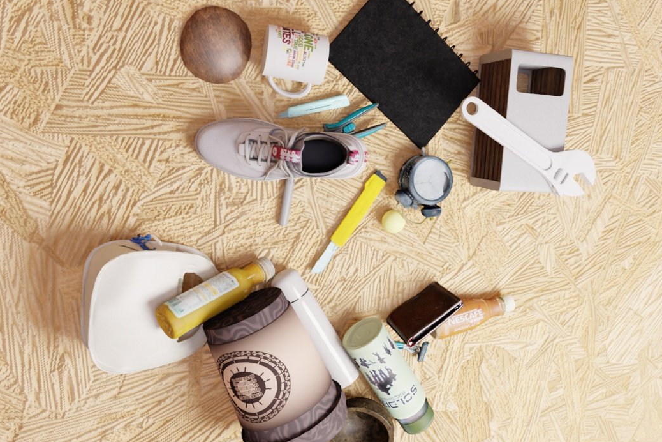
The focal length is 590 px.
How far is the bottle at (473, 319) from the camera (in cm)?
107.2
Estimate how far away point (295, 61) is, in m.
0.864
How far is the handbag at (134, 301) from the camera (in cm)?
88.6
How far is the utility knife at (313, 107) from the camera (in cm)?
94.4
